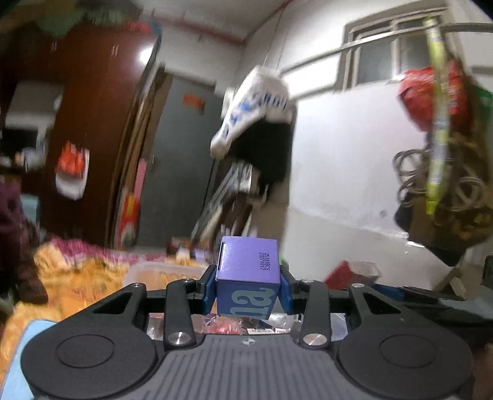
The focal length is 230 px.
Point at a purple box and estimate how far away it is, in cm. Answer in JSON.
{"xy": [249, 275], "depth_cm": 12.5}
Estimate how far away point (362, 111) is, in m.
0.88
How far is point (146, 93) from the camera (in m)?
2.19
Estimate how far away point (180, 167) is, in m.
2.45
